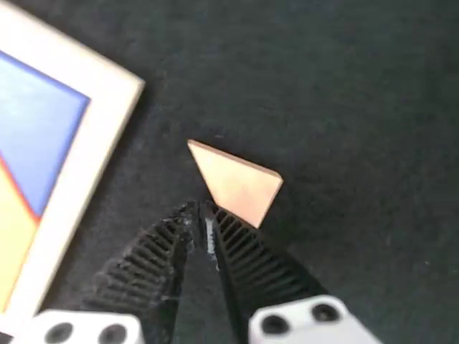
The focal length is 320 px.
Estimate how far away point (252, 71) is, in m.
0.106
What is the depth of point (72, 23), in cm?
9.9
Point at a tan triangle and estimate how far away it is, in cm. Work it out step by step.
Position in the image: (240, 185)
Opposite edges: (197, 163), (272, 203)
Size in the image = sqrt((272 - 197)^2 + (203 - 163)^2) = 85 px
Real size ≈ 3.1 cm
Depth = focal length * real size / size in the image = 320 * 3.1 / 85 = 11.7 cm
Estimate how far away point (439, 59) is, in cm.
10.6
